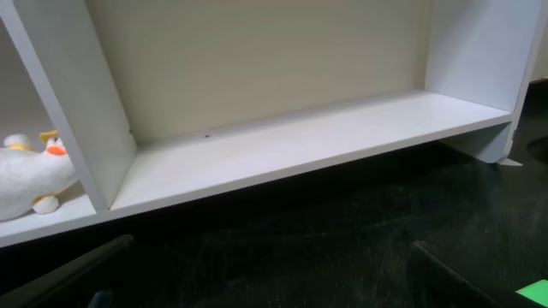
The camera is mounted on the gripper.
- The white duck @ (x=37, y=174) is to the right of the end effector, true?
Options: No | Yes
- No
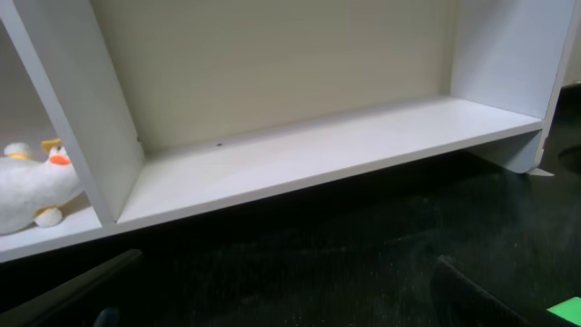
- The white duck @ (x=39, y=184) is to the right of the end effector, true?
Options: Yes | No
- No
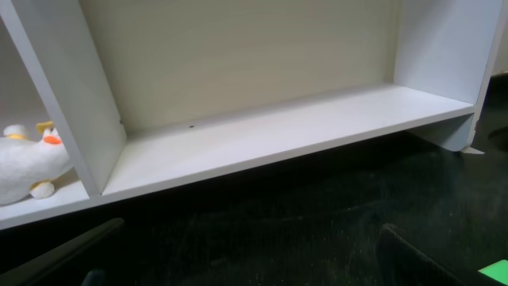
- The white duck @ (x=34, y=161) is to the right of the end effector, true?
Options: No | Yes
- No
